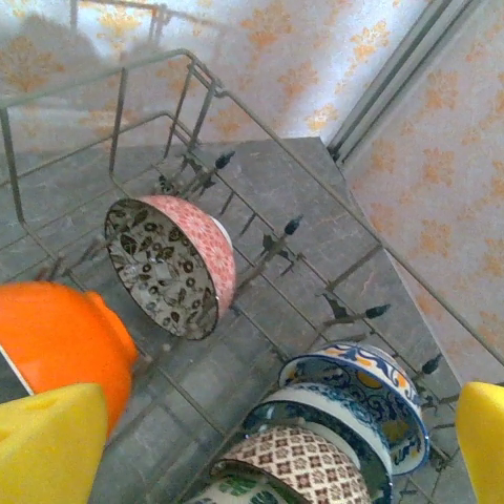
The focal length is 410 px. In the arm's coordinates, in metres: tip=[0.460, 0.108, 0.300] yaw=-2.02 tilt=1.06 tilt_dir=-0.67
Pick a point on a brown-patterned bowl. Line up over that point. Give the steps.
Brown-patterned bowl: pixel (303, 462)
Where the gripper would land: (149, 477)
Error right in the image ≈ 0.072 m
Error up in the image ≈ 0.003 m
Image right, in the arm's axes = (cos(yaw), sin(yaw)) = (cos(-2.02), sin(-2.02)) = (-0.434, -0.901)
Image up, in the arm's axes = (-sin(yaw), cos(yaw)) = (0.901, -0.434)
Move = error right × image right + error up × image up = 0.072 × (-0.434, -0.901) + 0.003 × (0.901, -0.434) = (-0.029, -0.066) m
Target = tip + move = (0.460, 0.108) + (-0.029, -0.066) = (0.431, 0.042) m
Length of the move = √((-0.029)² + (-0.066)²) = 0.072 m
Lined up to begin with (within 0.02 m)? 0.072 ≥ 0.02, so no
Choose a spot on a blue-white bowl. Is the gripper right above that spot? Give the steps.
Blue-white bowl: pixel (361, 383)
Where the gripper would land: (149, 477)
Error right in the image ≈ 0.128 m
Error up in the image ≈ 0.057 m
Image right, in the arm's axes = (cos(yaw), sin(yaw)) = (cos(-2.02), sin(-2.02)) = (-0.434, -0.901)
Image up, in the arm's axes = (-sin(yaw), cos(yaw)) = (0.901, -0.434)
Move = error right × image right + error up × image up = 0.128 × (-0.434, -0.901) + 0.057 × (0.901, -0.434) = (-0.004, -0.140) m
Target = tip + move = (0.460, 0.108) + (-0.004, -0.140) = (0.456, -0.032) m
Length of the move = √((-0.004)² + (-0.140)²) = 0.140 m
Lined up (within 0.02 m)? 0.140 ≥ 0.02, so no
